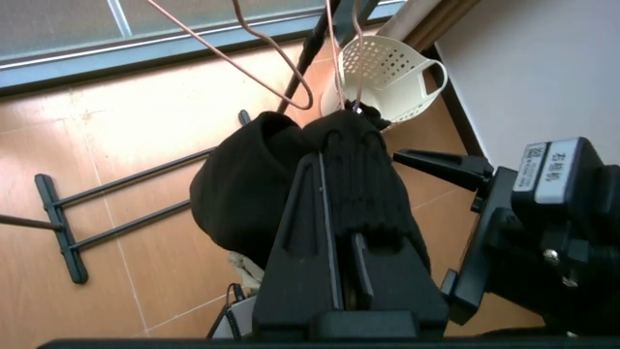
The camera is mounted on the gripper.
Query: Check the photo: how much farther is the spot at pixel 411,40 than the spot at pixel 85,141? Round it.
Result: 29 cm
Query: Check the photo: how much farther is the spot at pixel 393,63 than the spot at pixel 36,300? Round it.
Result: 35 cm
